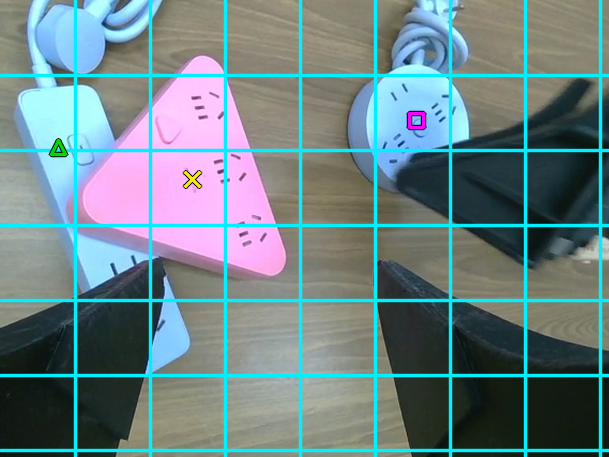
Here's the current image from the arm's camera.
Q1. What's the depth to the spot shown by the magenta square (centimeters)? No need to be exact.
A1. 33

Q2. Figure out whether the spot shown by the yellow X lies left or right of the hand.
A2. left

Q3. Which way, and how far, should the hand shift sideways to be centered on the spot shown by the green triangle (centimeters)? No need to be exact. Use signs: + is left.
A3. 12

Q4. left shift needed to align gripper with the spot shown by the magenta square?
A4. No

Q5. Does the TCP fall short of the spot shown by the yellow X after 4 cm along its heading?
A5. Yes

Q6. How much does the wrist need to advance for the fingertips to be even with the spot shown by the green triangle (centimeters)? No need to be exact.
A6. 9

